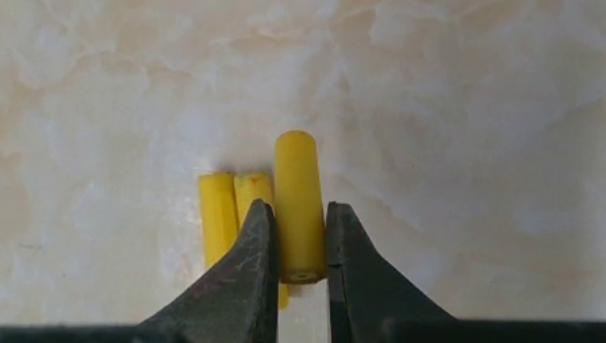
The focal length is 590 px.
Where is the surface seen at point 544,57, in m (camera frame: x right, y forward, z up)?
(0.065, 0.152, 0.031)

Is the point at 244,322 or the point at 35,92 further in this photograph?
the point at 35,92

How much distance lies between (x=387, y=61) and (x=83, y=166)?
122 mm

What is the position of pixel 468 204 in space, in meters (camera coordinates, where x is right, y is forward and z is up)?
(0.047, 0.163, -0.009)

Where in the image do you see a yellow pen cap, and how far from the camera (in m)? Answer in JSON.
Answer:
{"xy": [299, 189], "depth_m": 0.137}

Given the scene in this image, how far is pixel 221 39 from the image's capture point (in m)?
0.193

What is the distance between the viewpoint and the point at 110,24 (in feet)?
0.696

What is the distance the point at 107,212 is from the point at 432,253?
0.390 feet

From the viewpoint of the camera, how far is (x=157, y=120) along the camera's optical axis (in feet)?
0.675

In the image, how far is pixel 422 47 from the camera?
165 millimetres

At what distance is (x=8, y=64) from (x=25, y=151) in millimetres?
36

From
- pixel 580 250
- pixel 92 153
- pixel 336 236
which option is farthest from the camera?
pixel 92 153

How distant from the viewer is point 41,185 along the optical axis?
0.231 m

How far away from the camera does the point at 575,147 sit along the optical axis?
0.493 ft

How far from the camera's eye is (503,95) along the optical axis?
0.515ft

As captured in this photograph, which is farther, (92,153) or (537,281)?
(92,153)

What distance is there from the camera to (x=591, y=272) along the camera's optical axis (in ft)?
0.495
